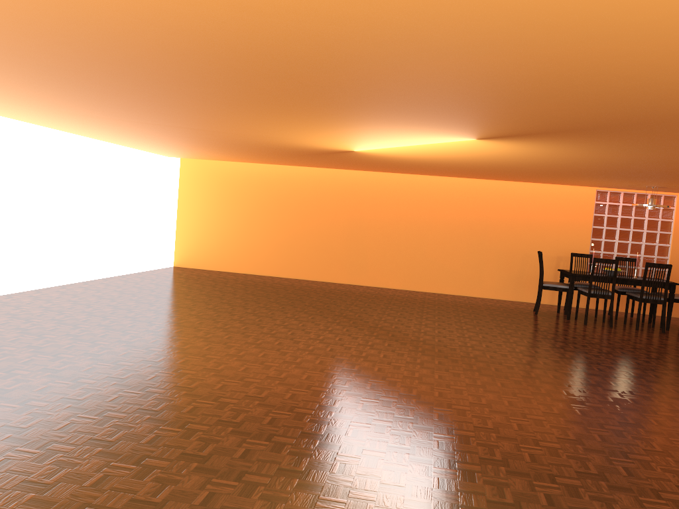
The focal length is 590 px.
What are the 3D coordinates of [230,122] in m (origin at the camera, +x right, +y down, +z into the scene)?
(-0.86, -1.05, 4.66)

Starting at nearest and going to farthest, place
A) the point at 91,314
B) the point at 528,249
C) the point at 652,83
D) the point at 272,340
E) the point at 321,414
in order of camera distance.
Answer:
1. the point at 652,83
2. the point at 321,414
3. the point at 272,340
4. the point at 91,314
5. the point at 528,249

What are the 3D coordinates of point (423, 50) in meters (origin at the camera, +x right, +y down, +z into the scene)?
(0.32, -0.79, 2.26)

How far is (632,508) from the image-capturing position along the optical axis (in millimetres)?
2323

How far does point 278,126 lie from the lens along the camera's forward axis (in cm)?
466

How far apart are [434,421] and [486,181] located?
19.9ft

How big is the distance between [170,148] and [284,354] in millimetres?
4091

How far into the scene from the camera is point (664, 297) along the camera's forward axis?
684cm

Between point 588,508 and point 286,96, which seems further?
point 286,96

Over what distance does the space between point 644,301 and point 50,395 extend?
6.34m

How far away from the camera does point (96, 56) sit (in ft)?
9.23

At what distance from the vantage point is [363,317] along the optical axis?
6.17 meters

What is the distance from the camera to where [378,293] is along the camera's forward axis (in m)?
8.28

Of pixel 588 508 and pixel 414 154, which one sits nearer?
pixel 588 508

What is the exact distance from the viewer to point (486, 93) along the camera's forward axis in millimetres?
2902

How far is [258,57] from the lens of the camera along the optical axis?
2.59 meters

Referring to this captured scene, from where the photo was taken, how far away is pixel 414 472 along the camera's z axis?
2.49m

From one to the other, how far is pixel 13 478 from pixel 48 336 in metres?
2.34

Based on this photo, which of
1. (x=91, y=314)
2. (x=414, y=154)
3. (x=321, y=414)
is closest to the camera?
(x=321, y=414)

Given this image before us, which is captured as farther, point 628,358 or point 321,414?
point 628,358

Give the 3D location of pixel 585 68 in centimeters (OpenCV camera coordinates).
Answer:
(97, -74, 233)

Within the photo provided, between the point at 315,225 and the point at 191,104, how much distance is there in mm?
5204

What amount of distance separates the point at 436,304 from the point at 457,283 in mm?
1284
